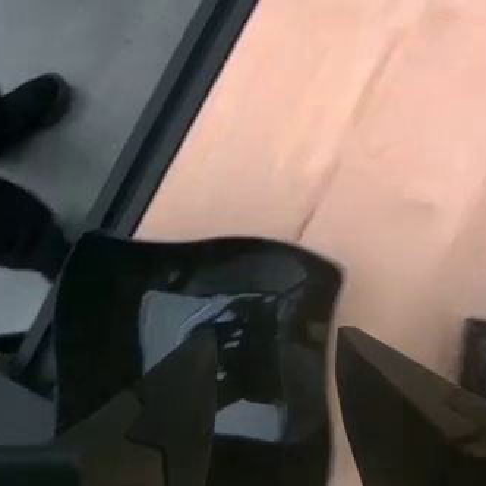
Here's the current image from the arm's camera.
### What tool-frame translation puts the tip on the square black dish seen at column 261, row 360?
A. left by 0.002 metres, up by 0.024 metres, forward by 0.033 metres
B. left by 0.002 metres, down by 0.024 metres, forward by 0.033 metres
B

